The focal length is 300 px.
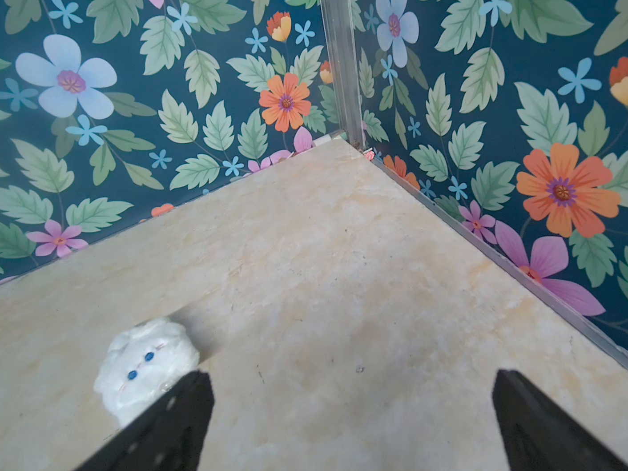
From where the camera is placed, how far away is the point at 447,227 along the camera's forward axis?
0.350m

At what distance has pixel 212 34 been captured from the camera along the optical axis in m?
0.402

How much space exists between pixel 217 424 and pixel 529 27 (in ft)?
1.285

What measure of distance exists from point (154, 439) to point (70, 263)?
1.532ft

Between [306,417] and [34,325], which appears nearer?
[306,417]

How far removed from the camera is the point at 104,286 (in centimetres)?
39.6

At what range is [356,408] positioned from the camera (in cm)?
23.9

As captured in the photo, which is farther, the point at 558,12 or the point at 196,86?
the point at 196,86

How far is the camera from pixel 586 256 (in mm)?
256

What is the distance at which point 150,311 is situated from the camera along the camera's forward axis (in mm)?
350

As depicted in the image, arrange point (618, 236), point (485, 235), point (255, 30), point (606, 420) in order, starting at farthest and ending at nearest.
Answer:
point (255, 30), point (485, 235), point (618, 236), point (606, 420)

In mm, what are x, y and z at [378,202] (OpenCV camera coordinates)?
(90, -43, 400)

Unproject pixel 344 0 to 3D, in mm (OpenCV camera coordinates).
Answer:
(45, -315, 412)

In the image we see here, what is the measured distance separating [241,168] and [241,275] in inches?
8.78

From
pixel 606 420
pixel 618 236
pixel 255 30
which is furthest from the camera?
pixel 255 30

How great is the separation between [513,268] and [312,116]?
1.246 ft

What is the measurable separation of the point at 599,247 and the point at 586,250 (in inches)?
0.46

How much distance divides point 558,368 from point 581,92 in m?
0.201

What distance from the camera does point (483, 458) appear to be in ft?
0.658

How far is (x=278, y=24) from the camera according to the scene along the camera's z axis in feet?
1.397

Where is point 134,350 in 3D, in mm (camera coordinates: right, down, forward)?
(-150, 89, 271)

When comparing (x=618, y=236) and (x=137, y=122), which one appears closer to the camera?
(x=618, y=236)

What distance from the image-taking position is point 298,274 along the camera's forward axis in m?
0.341
